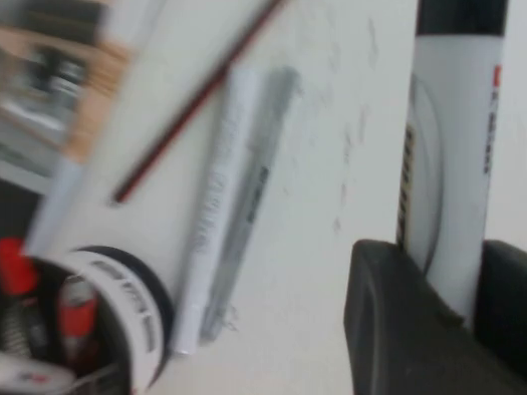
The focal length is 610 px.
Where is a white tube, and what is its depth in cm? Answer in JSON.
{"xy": [229, 153], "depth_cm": 31.4}
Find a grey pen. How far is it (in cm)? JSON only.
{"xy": [282, 81], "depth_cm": 31.4}
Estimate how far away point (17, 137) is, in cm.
33.8
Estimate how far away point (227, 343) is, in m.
0.314
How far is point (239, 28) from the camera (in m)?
0.321
